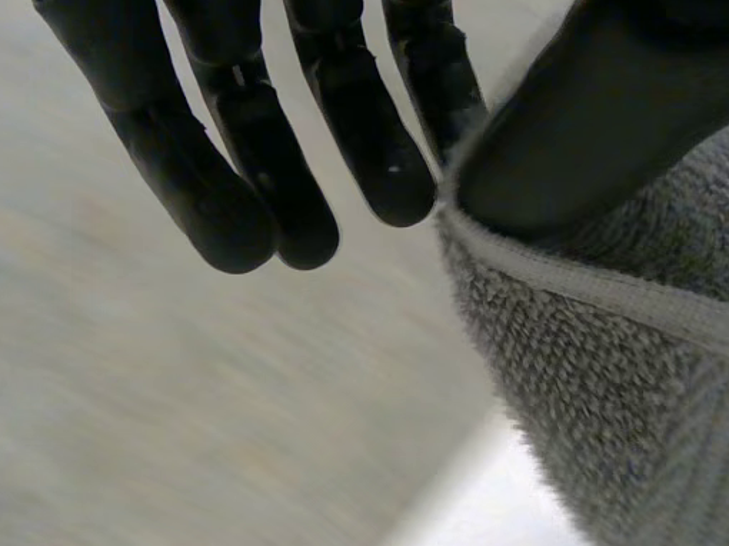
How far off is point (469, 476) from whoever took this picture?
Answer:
It's roughly 0.551 m from the lens.
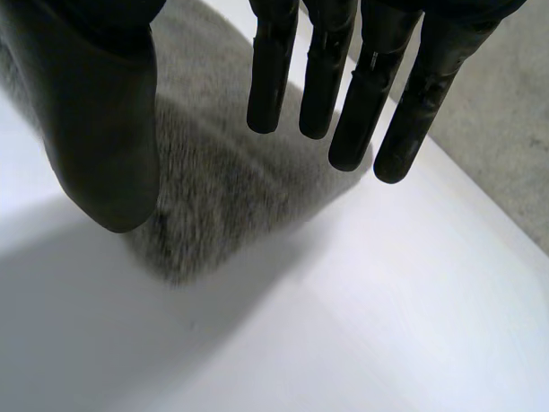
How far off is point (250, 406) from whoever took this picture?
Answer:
It's roughly 0.132 m from the lens.
